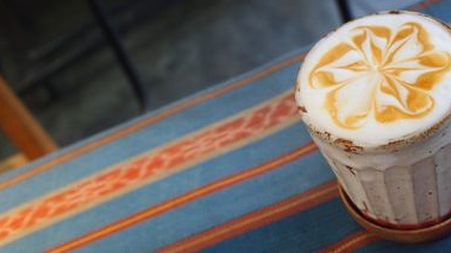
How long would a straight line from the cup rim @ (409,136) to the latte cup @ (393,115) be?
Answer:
0.6 inches
